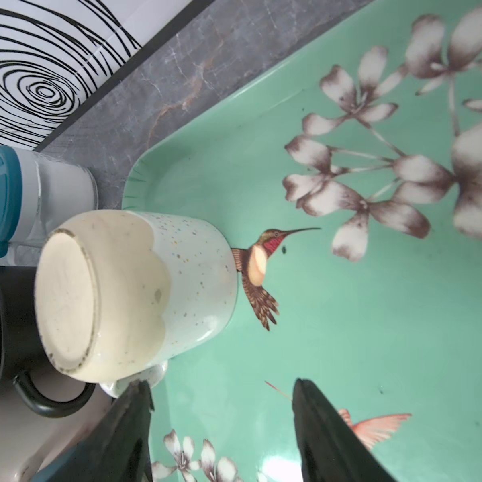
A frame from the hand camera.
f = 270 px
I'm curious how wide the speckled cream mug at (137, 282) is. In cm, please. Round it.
Maybe 8 centimetres.
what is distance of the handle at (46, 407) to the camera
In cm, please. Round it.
The depth is 18 centimetres.
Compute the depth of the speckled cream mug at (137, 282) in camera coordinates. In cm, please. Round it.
12 centimetres from the camera.
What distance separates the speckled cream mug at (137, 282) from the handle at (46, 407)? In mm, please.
They're about 137 millimetres apart.
